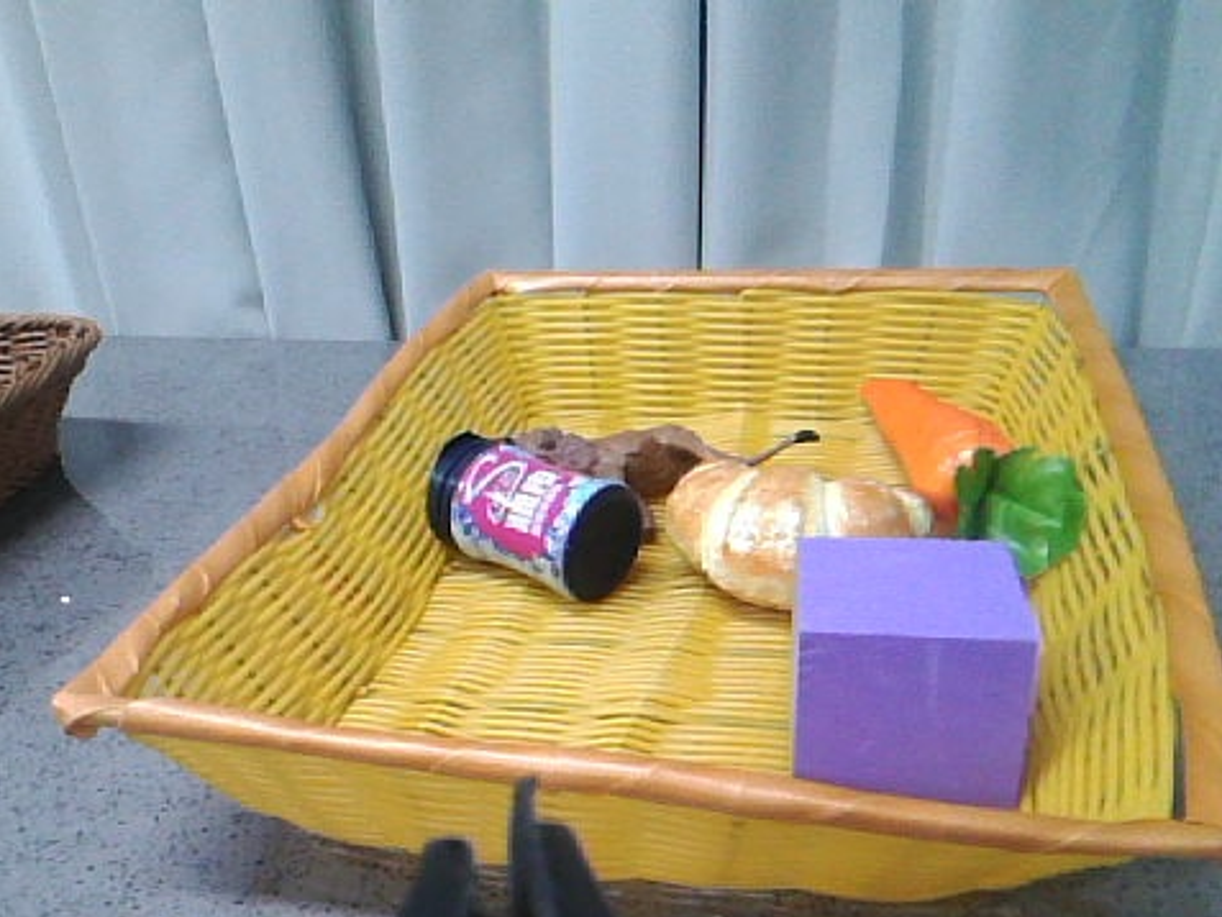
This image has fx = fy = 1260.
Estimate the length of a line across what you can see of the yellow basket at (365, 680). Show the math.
True size ~ 29.8 cm
Edges: (164, 593), (1199, 582)
Size in pixels = sqrt((1199 - 164)**2 + (593 - 582)**2) = 1035 px
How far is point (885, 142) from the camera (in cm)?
67.9
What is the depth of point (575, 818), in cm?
31.7
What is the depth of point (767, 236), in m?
0.72
